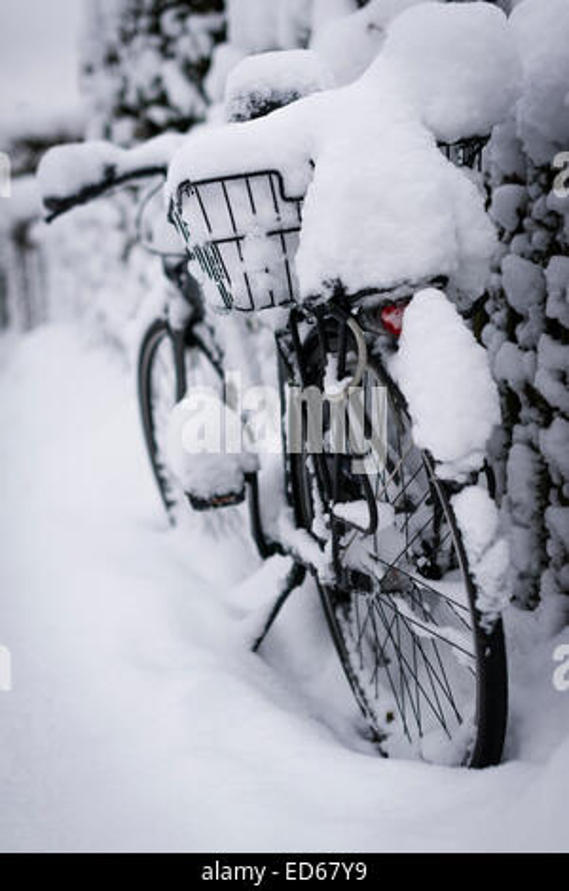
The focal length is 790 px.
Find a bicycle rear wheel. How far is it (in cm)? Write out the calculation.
Location: (404, 598)
Opposite edges: (332, 340), (458, 761)
Apparent span = sqrt((458 - 332)^2 + (761 - 340)^2) = 439 px
Real span ≈ 69.8 cm
Distance = focal length * real span / apparent span = 790 * 69.8 / 439 = 125.6 cm
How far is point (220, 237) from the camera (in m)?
1.153
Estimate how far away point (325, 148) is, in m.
1.069
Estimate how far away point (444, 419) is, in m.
0.975
